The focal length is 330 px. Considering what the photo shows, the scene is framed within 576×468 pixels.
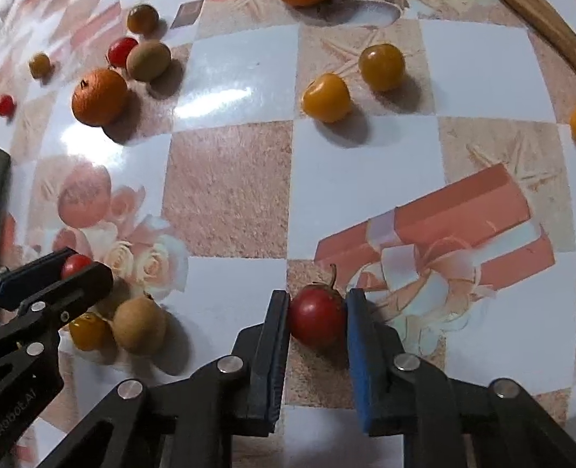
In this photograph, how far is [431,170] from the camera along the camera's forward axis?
129 millimetres

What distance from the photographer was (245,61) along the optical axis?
0.160 m

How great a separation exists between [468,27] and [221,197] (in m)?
0.158

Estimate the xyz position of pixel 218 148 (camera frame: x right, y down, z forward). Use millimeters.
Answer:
(-34, -41, 154)

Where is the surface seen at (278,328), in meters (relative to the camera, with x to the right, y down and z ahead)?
(-0.003, 0.027, 0.093)

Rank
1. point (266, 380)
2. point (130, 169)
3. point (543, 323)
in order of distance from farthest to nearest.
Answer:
point (130, 169), point (543, 323), point (266, 380)

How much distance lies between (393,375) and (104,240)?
6.26 inches

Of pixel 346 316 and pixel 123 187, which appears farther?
pixel 123 187

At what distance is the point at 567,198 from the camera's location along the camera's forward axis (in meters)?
0.111

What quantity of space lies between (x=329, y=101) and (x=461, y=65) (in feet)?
0.242

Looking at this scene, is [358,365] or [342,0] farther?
[342,0]

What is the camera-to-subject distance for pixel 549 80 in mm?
119

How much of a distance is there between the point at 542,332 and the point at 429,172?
0.288 ft

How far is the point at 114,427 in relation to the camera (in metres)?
0.055

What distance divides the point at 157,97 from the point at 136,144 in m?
0.030

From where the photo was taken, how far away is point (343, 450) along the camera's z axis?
0.120 metres

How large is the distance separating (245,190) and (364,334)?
86 mm

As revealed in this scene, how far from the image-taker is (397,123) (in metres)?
0.135

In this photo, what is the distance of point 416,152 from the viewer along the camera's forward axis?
13.2 centimetres

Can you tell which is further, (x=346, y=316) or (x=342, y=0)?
(x=342, y=0)

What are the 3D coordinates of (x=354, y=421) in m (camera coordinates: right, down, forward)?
(0.026, 0.079, 0.121)

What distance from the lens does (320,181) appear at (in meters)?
0.140

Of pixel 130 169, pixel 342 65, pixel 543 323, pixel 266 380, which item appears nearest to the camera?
pixel 266 380
